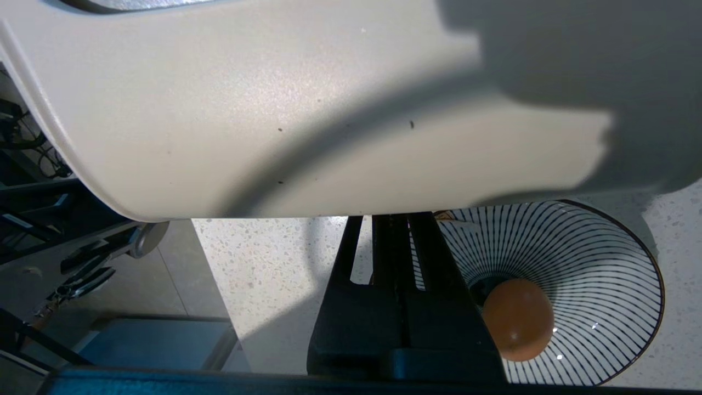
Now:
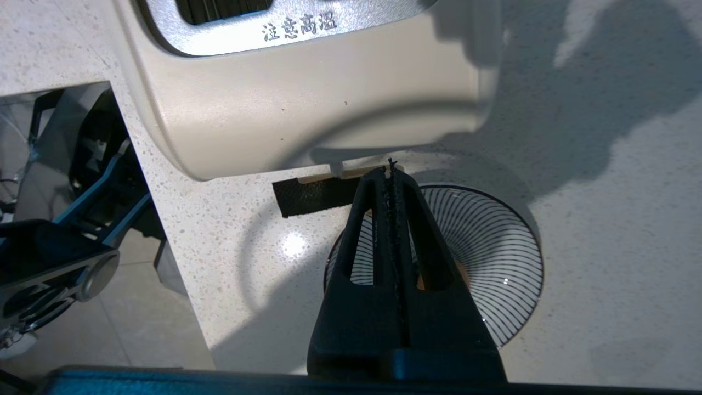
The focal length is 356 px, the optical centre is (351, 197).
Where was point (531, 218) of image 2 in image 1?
[649, 237]
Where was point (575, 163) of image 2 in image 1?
out of view
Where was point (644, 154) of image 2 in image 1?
out of view
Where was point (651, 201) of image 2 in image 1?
out of view
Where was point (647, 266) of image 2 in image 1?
out of view
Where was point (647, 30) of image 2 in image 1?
out of view
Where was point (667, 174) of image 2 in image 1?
out of view
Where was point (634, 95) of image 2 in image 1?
out of view
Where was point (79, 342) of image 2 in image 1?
[142, 286]
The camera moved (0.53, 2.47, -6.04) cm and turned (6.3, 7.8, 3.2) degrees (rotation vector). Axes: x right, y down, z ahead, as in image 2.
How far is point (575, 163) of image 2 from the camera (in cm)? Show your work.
Match in image 1: out of view, so can't triangulate
Depth ≈ 29.1 cm
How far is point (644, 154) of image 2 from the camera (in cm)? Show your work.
Match in image 1: out of view, so can't triangulate
Depth ≈ 28.6 cm
